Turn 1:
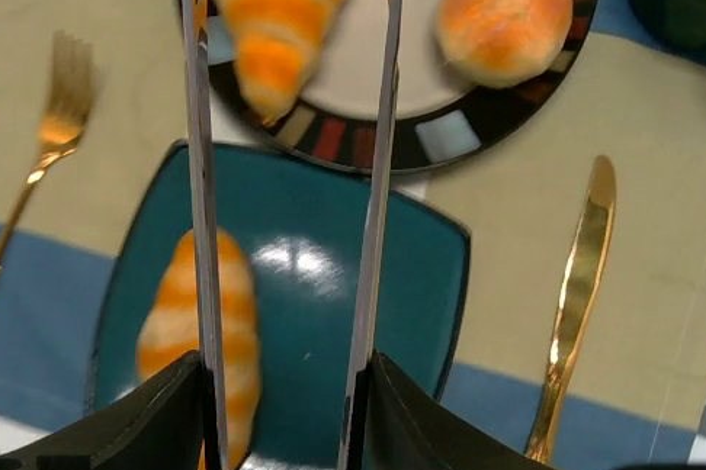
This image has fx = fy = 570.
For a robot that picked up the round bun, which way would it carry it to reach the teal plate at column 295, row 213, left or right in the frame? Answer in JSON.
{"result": "left"}
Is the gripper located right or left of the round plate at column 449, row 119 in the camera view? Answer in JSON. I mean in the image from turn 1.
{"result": "left"}
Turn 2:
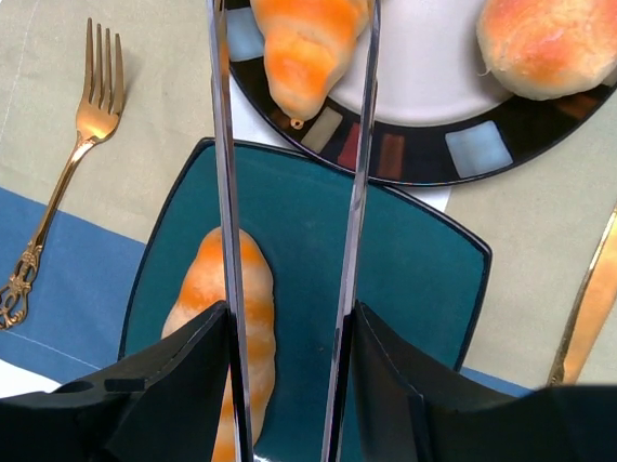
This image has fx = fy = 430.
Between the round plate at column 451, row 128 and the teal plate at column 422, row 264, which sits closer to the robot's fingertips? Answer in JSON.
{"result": "teal plate"}
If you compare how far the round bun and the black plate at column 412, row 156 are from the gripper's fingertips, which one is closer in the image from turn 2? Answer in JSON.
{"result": "black plate"}
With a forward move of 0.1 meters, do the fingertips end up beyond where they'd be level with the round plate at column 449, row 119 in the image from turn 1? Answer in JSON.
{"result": false}
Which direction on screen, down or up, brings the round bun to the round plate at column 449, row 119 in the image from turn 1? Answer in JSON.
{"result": "down"}
